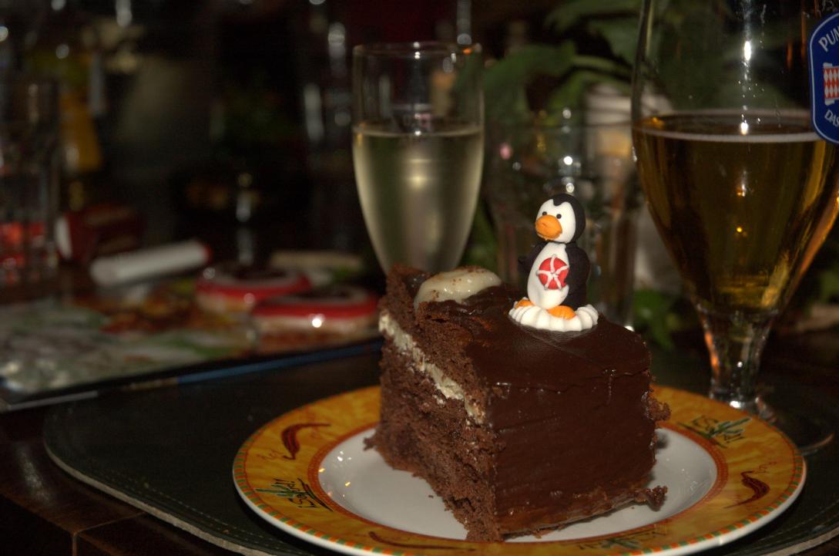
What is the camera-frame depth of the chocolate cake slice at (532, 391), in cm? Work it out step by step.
Edges: (380, 406), (666, 406)
Physical span parallel to the image plane ≈ 10.6 cm
Apparent span = 666 - 380 = 286 px
Focal length ≈ 1670 px
Distance from the camera = focal length × physical span / apparent span = 1670 × 10.6 / 286 = 61.9 cm
